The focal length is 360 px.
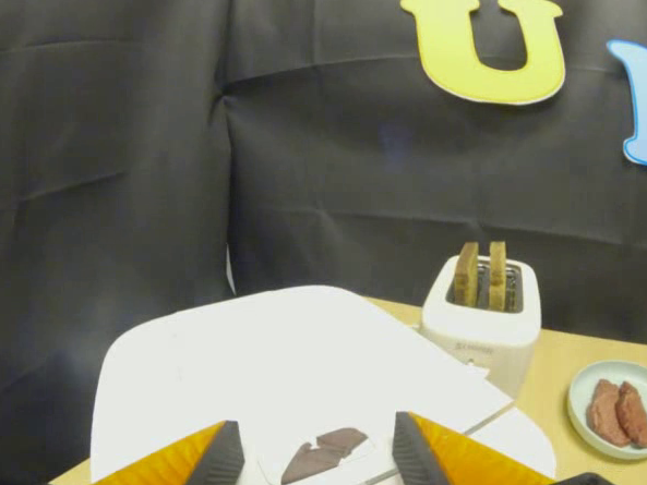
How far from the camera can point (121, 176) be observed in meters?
0.686

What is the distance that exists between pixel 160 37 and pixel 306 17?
1.203 ft

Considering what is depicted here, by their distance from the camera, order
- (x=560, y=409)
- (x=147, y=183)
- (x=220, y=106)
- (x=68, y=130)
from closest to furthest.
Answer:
(x=560, y=409) < (x=68, y=130) < (x=147, y=183) < (x=220, y=106)

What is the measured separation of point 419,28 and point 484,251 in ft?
1.800

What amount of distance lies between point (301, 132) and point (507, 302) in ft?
2.053

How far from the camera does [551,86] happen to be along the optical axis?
48.7 centimetres

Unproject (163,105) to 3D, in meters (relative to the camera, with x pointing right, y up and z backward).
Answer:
(-0.385, 0.394, -0.734)

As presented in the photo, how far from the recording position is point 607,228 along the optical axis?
0.505 metres

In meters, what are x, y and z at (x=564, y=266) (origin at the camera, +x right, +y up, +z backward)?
(0.480, -0.040, -0.574)

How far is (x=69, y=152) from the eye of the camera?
57.3 cm

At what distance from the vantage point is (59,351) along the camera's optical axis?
0.584 metres

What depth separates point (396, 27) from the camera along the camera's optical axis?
60.8cm

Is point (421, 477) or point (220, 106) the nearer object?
point (421, 477)

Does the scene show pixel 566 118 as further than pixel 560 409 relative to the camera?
Yes

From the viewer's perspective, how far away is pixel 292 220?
0.867 metres

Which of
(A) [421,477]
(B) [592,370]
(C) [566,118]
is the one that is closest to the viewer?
(A) [421,477]

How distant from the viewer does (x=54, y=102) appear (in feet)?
1.682

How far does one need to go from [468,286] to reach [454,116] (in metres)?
0.420

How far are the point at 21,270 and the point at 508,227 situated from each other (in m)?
0.988

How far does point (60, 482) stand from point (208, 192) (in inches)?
31.80

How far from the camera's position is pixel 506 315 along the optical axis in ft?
1.051

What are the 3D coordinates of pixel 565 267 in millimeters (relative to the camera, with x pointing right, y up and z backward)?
(482, -42, -572)

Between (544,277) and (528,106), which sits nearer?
(528,106)
